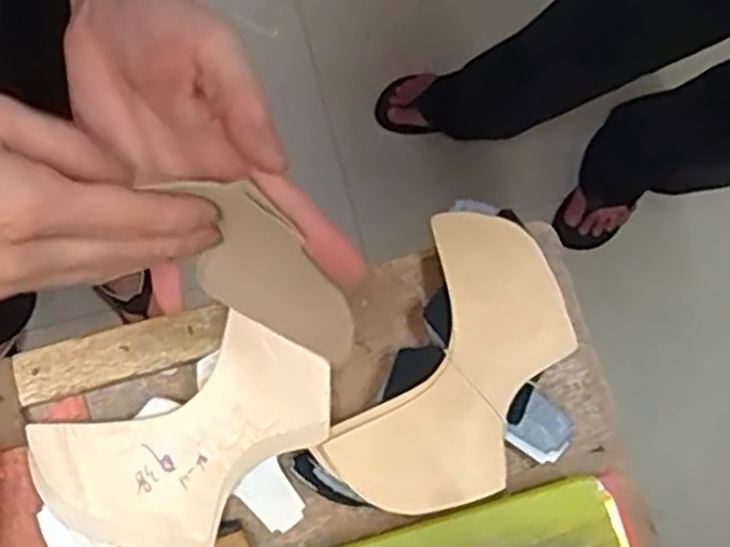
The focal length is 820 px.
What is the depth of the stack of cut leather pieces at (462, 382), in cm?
48.8
